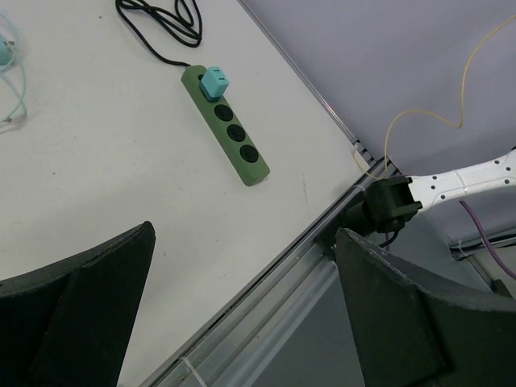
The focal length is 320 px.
To pick up the teal plug at column 214, row 81, how wide is it across? (Unit: millimetres) Digits only.
51
How far back from the lens is the teal plug at column 214, row 81? (Unit: millimetres) Digits only.
534
How far is the green power strip at column 219, row 116 located from the teal plug at column 214, row 81? (Unit: millimetres) Digits only.
61
What's the camera's distance to the green power strip? (Unit: millimetres) Digits only.
565
